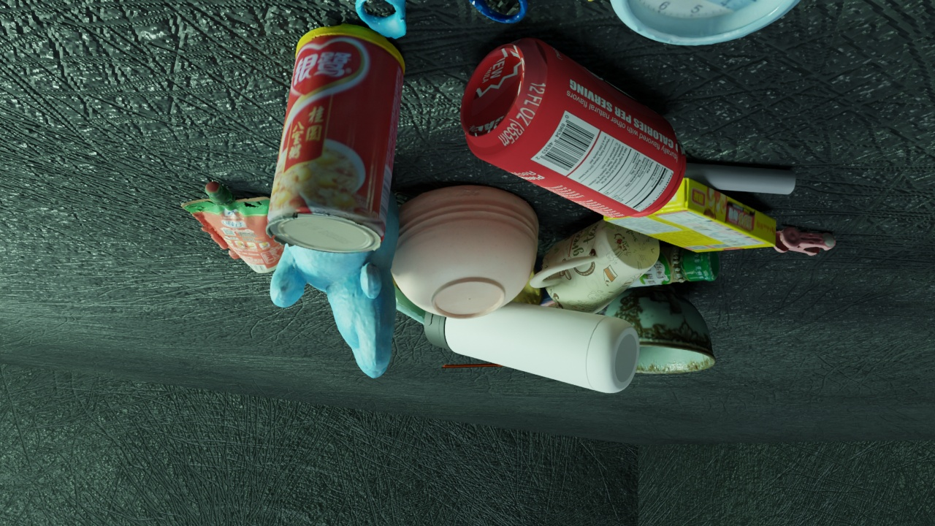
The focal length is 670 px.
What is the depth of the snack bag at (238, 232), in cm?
68.3
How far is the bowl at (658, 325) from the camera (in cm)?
81.2
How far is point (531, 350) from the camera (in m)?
0.648
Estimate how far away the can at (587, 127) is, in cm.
41.9
